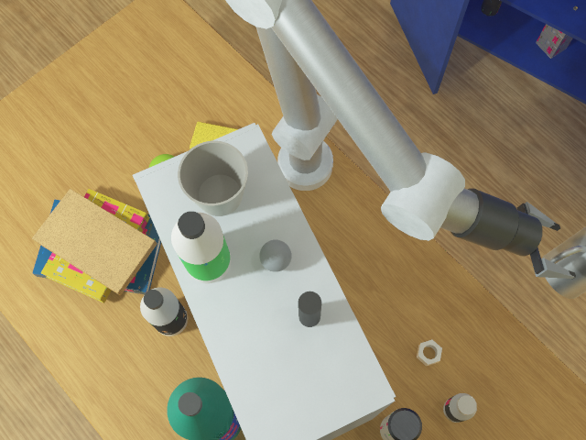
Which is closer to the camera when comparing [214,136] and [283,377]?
[283,377]

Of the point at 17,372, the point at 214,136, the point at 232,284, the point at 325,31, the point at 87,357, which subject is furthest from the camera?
the point at 17,372

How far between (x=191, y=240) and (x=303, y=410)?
0.861 ft

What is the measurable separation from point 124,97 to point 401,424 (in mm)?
830

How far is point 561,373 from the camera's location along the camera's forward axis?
1259mm

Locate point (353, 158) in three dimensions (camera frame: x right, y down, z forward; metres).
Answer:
(0.174, -0.177, 2.066)

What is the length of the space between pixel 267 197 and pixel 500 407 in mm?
577

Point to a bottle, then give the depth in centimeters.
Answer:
[460,408], 115.3 centimeters

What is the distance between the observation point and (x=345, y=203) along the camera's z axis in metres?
1.370

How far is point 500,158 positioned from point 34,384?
55.50 inches

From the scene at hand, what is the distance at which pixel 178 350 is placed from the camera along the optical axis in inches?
50.59

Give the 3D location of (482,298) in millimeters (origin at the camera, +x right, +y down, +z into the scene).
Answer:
(342, 141, 1306)

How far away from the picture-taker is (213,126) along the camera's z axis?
1401 mm

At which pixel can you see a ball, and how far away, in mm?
(275, 256), 938 mm

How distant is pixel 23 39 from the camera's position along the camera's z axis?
2.217 m

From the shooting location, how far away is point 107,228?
1286mm

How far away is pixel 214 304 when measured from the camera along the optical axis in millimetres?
961

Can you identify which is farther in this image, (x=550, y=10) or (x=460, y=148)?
(x=460, y=148)

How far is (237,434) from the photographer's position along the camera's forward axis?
122.6 cm
